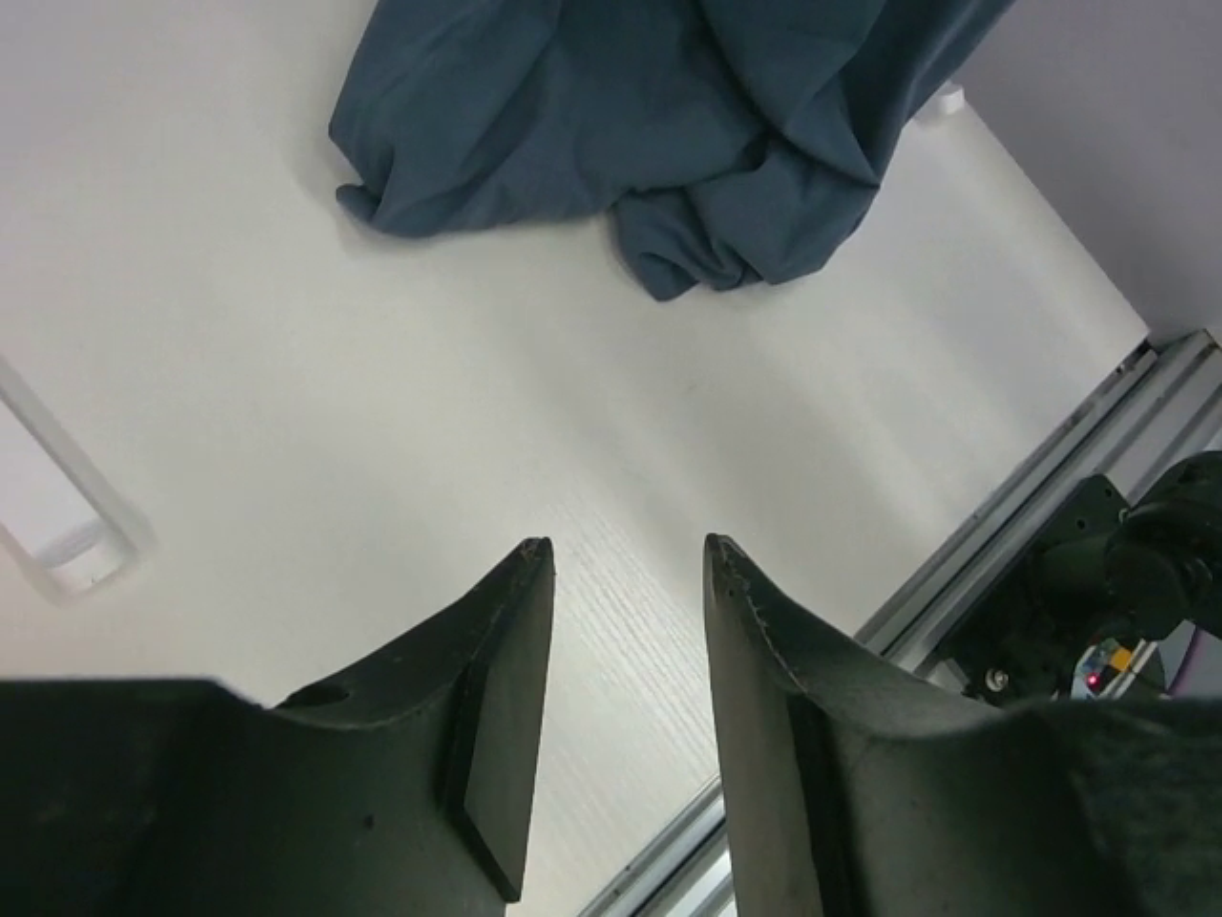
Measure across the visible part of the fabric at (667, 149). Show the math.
Actual span ≈ 30.9 cm
Endpoints: (342, 149), (892, 149)
Apparent span = 892 - 342 = 550 px
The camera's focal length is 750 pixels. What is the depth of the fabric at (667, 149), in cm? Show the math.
Depth = focal length × actual span / apparent span = 750 × 30.9 / 550 = 42.1 cm
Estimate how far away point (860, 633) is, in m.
0.436
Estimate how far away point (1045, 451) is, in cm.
53.1
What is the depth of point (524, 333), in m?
0.424
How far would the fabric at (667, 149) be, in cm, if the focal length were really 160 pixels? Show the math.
Depth = focal length × actual span / apparent span = 160 × 30.9 / 550 = 9.0 cm
